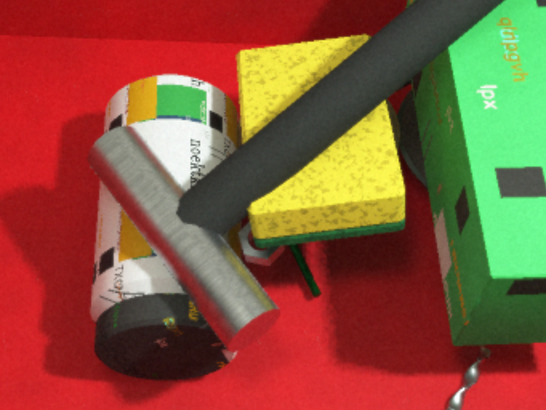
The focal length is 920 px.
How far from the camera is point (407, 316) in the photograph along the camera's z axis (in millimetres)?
481

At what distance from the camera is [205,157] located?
0.44 m

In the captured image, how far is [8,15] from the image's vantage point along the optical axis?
546mm

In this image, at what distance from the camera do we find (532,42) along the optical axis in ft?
1.37

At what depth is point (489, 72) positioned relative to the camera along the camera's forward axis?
40.9 centimetres

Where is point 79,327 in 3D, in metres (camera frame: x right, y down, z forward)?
(-0.096, 0.061, 0.460)

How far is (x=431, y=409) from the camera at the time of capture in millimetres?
454

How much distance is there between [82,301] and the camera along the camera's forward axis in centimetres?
46.8

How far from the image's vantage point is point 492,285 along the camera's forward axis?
0.36 metres

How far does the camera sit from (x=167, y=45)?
56.8cm
